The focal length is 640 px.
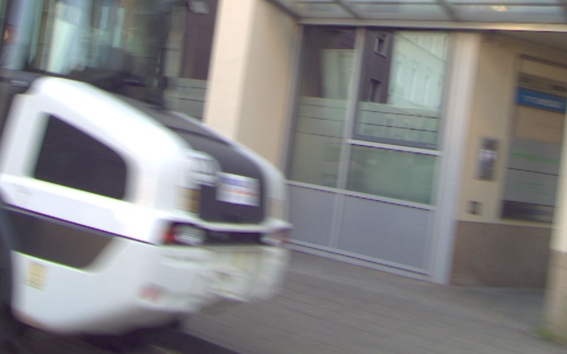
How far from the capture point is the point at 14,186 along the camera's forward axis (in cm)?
325

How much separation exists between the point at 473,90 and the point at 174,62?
4.31 metres

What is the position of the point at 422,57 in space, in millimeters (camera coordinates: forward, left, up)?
(7803, -1704, 1413)

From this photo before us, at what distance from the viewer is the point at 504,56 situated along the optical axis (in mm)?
7626

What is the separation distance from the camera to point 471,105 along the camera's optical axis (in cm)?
751

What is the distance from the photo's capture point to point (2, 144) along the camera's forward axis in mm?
3278

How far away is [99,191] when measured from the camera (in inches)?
125

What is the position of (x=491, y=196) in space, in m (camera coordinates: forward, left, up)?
(7.76, -2.49, -0.21)

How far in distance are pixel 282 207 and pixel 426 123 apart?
4284mm

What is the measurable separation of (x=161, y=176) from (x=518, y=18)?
19.0 ft

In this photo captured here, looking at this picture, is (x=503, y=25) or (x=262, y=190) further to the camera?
(x=503, y=25)

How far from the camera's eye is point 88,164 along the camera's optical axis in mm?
3410

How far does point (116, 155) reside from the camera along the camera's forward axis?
3107mm

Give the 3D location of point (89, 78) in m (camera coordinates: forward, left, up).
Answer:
(3.76, 1.15, 0.56)

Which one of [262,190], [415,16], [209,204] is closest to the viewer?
[209,204]

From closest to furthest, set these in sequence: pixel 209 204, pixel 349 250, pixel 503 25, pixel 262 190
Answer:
1. pixel 209 204
2. pixel 262 190
3. pixel 503 25
4. pixel 349 250

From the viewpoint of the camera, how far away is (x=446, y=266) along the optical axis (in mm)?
7584

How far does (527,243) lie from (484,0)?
9.65 feet

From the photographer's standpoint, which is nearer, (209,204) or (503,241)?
(209,204)

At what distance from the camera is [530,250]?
808 cm

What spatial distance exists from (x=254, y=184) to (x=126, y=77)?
945mm

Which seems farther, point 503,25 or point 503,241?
point 503,241

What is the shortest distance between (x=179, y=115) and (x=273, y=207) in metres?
0.95
